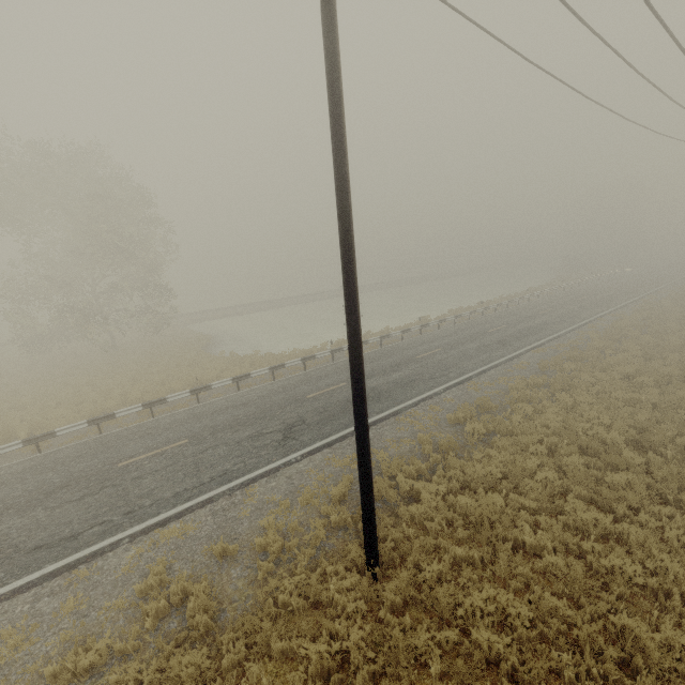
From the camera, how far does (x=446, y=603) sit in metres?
6.25

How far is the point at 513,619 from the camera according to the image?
6043mm

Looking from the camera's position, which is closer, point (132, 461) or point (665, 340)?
point (132, 461)

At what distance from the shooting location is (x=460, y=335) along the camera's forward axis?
23672 mm

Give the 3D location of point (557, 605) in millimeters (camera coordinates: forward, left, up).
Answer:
(5926, -3713, -4546)

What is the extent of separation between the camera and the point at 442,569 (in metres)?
6.89

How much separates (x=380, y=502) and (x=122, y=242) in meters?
28.0

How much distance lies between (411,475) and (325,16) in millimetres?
9963

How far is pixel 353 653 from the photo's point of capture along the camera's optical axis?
561 cm

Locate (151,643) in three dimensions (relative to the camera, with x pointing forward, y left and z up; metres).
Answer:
(6.16, 3.44, -5.42)

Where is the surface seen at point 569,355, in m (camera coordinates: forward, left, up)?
(17.53, -11.64, -0.68)

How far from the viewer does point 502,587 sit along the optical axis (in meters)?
6.74

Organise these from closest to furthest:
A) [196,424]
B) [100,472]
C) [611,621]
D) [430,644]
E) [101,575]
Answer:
[430,644] < [611,621] < [101,575] < [100,472] < [196,424]

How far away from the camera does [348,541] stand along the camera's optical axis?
805cm

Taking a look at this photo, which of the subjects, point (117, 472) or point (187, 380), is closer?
point (117, 472)

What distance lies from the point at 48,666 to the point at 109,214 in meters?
28.9

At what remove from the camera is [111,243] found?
25.2m

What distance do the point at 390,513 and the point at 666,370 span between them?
47.0 feet

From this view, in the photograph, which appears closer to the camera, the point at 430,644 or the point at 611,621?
the point at 430,644

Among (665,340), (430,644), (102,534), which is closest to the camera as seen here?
(430,644)

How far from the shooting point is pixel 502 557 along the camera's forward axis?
6.84 metres

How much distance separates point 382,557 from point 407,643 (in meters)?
1.89

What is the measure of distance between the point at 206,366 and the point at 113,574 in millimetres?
15525
